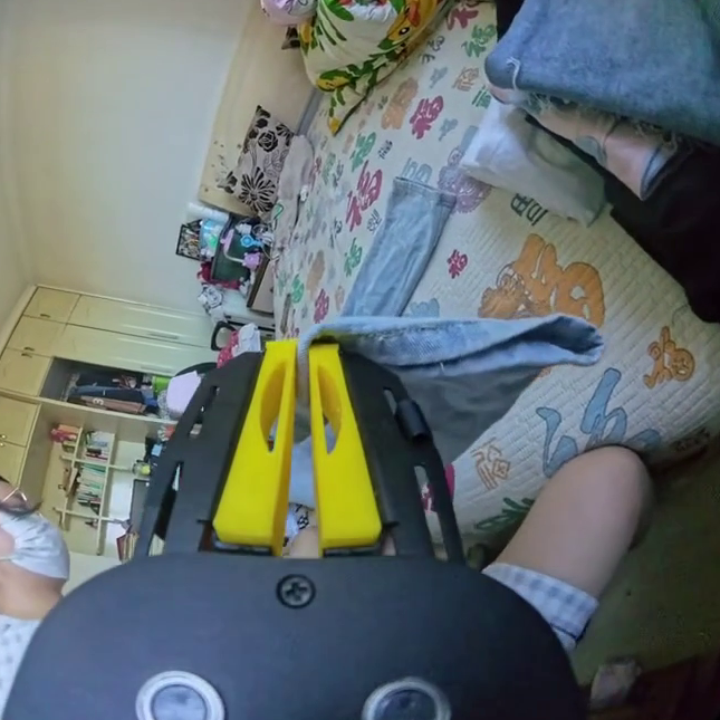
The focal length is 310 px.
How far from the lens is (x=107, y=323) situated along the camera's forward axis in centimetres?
253.5

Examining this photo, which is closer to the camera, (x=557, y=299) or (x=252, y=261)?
(x=557, y=299)

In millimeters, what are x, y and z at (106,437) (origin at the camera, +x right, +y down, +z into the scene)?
(-2478, 812, 2393)

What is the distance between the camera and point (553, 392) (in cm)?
34.9

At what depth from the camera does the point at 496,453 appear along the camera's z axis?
0.40 m

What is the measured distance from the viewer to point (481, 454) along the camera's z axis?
423 mm

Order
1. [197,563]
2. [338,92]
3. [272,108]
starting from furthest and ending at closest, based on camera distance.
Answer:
1. [272,108]
2. [338,92]
3. [197,563]

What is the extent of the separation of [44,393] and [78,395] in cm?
35.1

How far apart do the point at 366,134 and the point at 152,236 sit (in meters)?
2.39

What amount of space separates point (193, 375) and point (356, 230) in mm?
1895

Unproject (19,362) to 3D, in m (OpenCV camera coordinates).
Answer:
(-3.192, 0.060, 1.809)

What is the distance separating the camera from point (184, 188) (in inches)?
80.95

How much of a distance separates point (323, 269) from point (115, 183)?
2.29m

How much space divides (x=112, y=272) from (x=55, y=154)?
1354mm

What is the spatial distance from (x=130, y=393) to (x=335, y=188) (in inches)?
102.47

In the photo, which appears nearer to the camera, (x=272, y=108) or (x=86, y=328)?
(x=272, y=108)

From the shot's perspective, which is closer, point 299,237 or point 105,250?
point 299,237

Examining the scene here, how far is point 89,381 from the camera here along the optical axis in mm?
2325

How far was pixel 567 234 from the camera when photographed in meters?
0.35

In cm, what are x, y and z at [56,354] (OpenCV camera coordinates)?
(-288.4, -2.6, 207.7)

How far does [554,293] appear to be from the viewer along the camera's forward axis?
14.36 inches

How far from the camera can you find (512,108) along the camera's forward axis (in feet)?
0.98

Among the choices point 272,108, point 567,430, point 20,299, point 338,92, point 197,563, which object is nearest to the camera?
point 197,563
